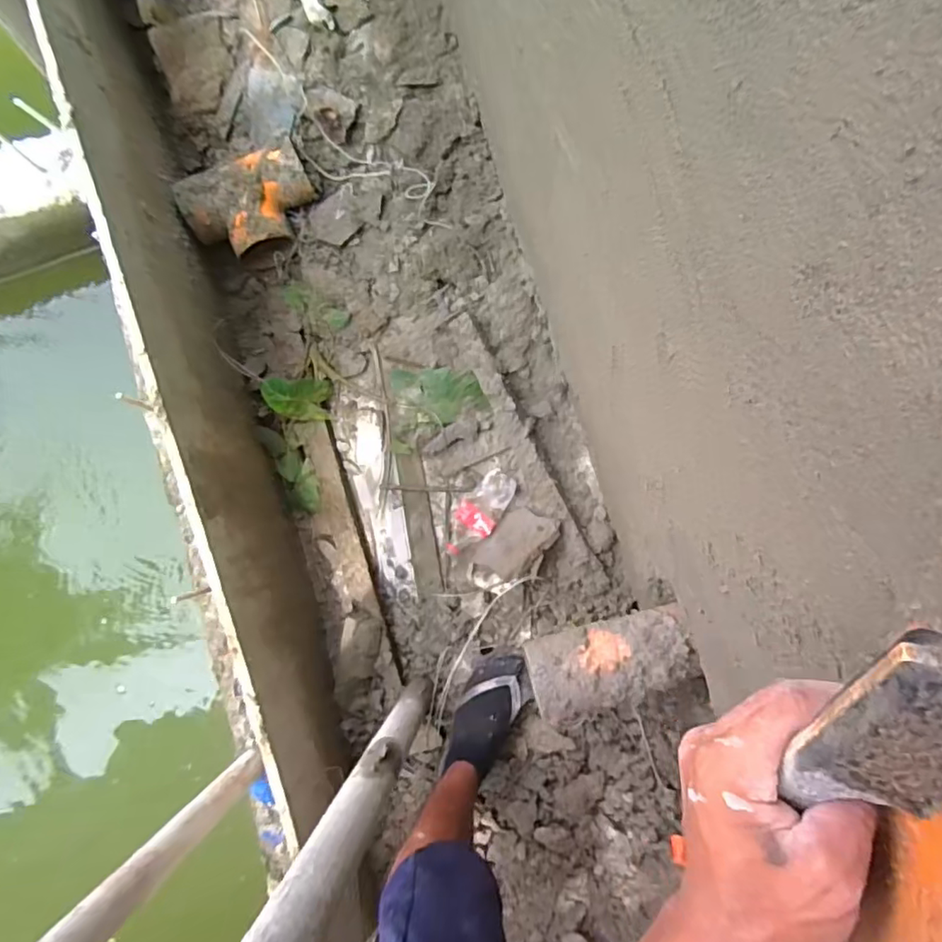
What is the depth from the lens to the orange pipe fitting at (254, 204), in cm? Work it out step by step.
Opposite edges: (186, 224), (309, 177)
Actual size across the line of sight ~ 24.8 cm
Size in the image = sqrt((309 - 186)**2 + (224 - 177)**2) = 132 px
Focal length ~ 570 px
Depth = focal length * actual size / size in the image = 570 * 24.8 / 132 = 107.1 cm
